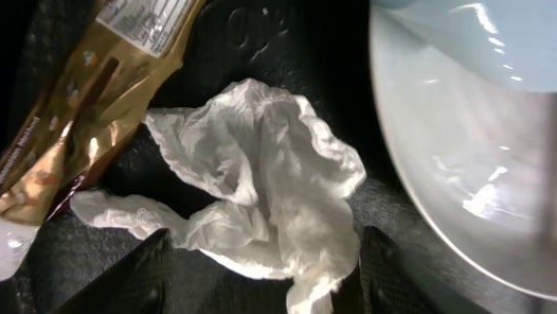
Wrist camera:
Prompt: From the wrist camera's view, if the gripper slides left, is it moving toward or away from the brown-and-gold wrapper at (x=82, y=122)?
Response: toward

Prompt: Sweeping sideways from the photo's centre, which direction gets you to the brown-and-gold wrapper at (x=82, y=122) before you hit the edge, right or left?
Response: left

